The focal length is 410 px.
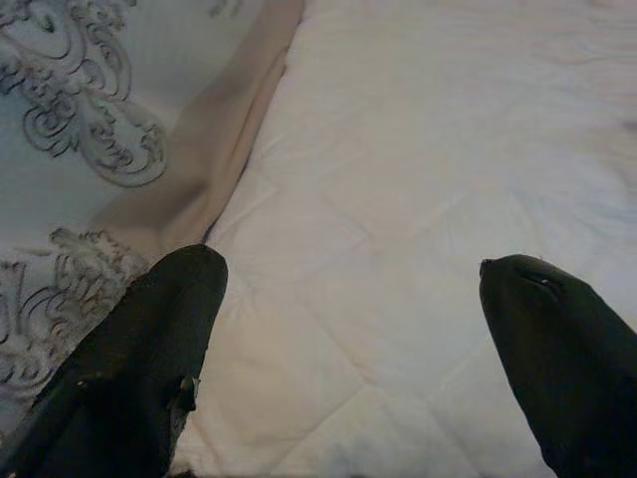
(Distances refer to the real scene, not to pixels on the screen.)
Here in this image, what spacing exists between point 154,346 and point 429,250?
11.68 inches

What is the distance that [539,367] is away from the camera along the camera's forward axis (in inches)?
3.01

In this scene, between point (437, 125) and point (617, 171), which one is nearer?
point (617, 171)

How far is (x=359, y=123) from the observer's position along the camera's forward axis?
0.499 meters

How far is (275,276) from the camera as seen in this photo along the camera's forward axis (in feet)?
1.118

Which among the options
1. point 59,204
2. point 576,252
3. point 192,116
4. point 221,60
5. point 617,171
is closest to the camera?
point 59,204

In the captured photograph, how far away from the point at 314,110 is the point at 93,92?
0.296 m

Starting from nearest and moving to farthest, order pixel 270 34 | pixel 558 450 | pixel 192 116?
pixel 558 450 → pixel 192 116 → pixel 270 34

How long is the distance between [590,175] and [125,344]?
1.403 feet

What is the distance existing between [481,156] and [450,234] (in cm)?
12.1

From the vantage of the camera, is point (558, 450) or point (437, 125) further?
point (437, 125)

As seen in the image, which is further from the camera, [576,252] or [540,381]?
[576,252]

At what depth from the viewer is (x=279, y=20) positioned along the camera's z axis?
0.754 m

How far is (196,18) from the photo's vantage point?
47.9cm

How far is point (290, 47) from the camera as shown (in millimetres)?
728

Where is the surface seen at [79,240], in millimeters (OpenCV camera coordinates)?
(-157, 0, 269)

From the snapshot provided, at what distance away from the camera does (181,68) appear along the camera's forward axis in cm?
43.0

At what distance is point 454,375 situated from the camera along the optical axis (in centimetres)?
26.8

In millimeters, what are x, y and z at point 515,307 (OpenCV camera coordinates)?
(41, 14, 86)

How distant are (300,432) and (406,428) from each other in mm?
67

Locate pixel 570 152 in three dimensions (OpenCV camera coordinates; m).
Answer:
(0.249, -0.087, 0.405)

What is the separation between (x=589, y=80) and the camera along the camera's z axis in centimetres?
50.6
